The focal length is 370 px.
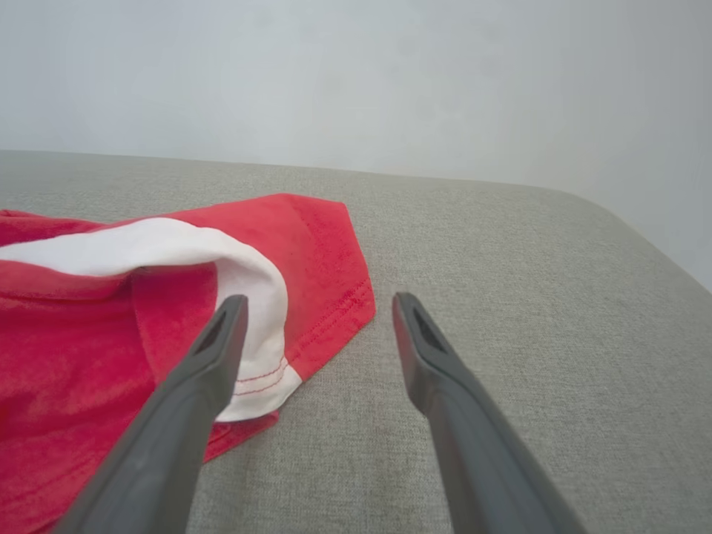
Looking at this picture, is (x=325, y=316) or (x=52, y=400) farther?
(x=325, y=316)

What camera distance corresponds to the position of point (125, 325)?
0.516 feet

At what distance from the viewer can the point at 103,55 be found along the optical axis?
1.604 feet

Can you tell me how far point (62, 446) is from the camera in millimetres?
135

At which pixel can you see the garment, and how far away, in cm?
(44,327), 14.3 cm

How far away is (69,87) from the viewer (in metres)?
0.507

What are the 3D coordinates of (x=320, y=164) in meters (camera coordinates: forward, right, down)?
(0.580, -0.057, -0.161)

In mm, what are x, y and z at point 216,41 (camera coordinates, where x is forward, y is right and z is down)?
(489, -185, -301)

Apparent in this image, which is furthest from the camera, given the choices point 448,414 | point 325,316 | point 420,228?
point 420,228

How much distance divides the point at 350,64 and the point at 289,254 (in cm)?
41.8

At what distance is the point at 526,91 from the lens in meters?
0.535

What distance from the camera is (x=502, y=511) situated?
0.177 feet

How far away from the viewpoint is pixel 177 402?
0.233ft

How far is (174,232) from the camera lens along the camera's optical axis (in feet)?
0.491

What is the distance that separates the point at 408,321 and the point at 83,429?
0.494 feet

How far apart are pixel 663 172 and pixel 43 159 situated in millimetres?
839

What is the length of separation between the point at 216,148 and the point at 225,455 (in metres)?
0.520

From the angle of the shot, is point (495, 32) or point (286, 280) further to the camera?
point (495, 32)
